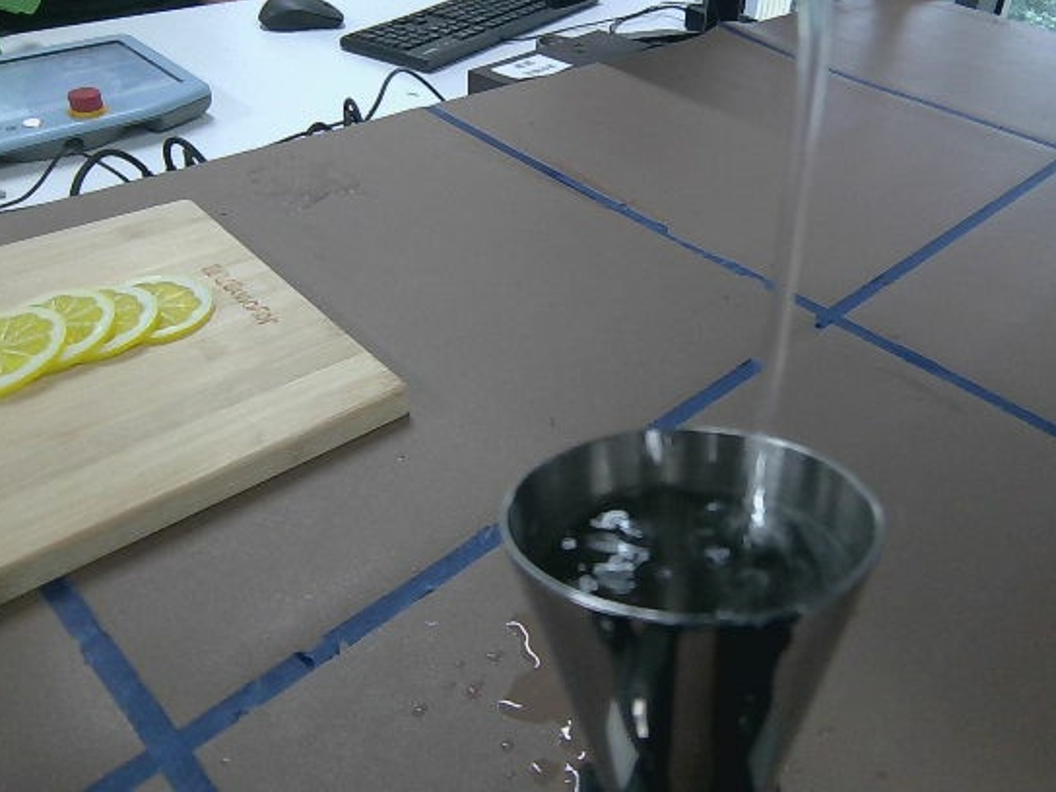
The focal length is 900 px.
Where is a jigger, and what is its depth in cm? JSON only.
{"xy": [692, 674], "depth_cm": 10.1}
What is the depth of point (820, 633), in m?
0.105
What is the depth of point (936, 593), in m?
0.369
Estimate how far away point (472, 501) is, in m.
0.390
